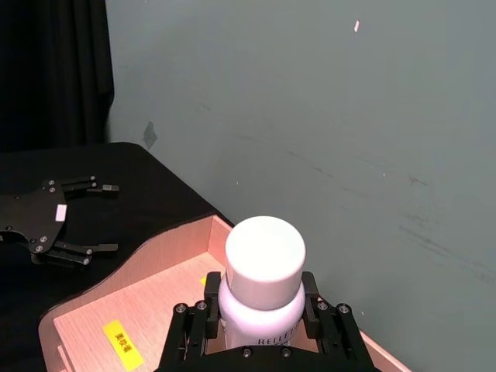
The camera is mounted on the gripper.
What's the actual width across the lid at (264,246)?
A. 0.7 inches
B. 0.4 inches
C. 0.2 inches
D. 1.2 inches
D
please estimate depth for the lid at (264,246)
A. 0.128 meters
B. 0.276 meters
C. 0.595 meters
A
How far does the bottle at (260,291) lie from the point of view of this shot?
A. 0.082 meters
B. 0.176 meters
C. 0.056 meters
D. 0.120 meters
D
